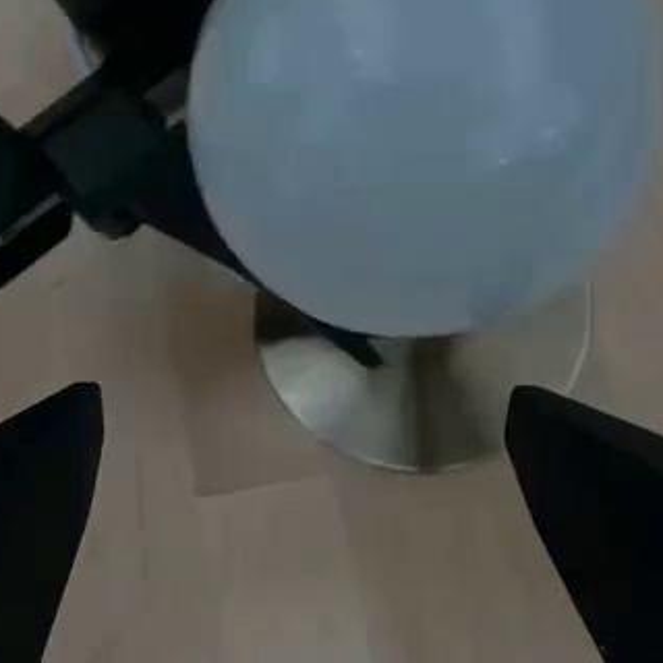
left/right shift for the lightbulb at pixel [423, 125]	1.3 cm right.
